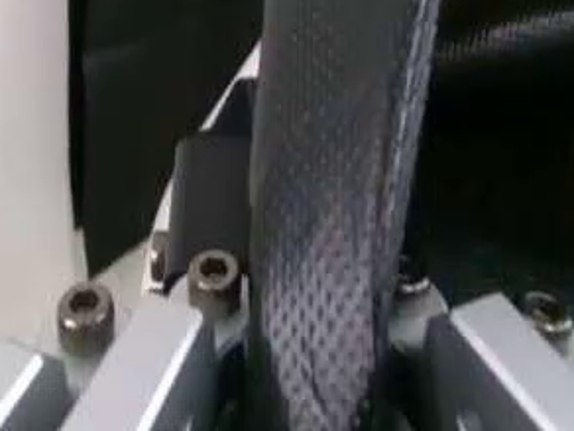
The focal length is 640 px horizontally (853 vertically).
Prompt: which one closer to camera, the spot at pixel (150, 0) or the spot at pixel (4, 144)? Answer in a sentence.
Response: It's the spot at pixel (150, 0).

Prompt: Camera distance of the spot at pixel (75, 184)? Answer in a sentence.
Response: Its depth is about 36.5 cm.

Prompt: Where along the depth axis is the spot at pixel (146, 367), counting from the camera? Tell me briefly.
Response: 7.7 cm from the camera.

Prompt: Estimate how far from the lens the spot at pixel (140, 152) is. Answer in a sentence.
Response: It's about 36.7 cm away.

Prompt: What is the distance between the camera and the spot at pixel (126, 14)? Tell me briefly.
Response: 31.7 cm, roughly.

